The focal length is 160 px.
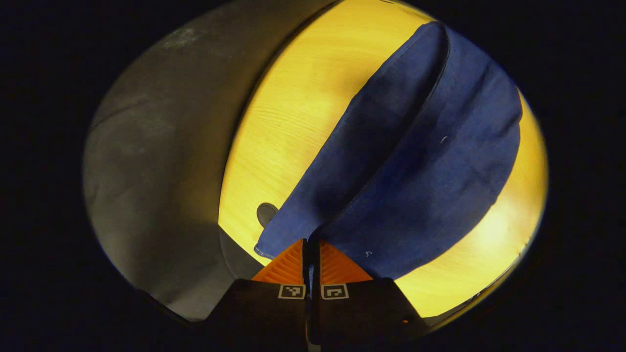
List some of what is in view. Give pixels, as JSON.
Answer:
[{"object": "jeans", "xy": [415, 161]}]

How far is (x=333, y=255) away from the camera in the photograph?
0.10 m

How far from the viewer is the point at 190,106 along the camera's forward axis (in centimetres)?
10.5
